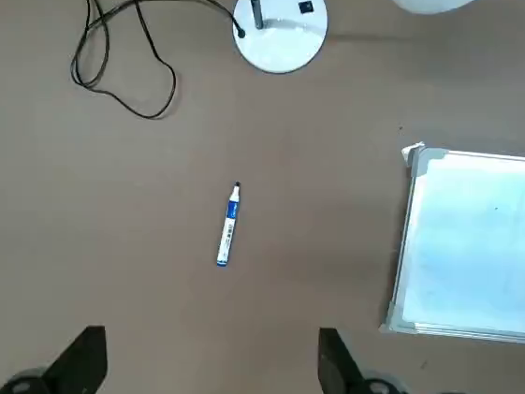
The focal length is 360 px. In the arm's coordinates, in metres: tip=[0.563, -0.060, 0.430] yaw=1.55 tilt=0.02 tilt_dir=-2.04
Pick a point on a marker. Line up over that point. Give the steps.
Marker: pixel (229, 224)
Going straight down, the gripper lands at: (237, 215)
Error right in the picture ≈ -0.013 m
Error up in the picture ≈ -0.011 m
Picture right, in the arm's axes = (cos(yaw), sin(yaw)) = (cos(1.55), sin(1.55)) = (0.021, 1.000)
Picture up, in the arm's axes = (-sin(yaw), cos(yaw)) = (-1.000, 0.021)
Move = error right * picture right + error up * picture up = -0.013 * (0.021, 1.000) + (-0.011) * (-1.000, 0.021) = (0.011, -0.013) m
New position = tip + move = (0.563, -0.060) + (0.011, -0.013) = (0.574, -0.073) m
Length of the move = sqrt(0.011^2 + (-0.013)^2) = 0.017 m
Lined up before moving (within 0.02 m)? 0.017 < 0.02, so yes
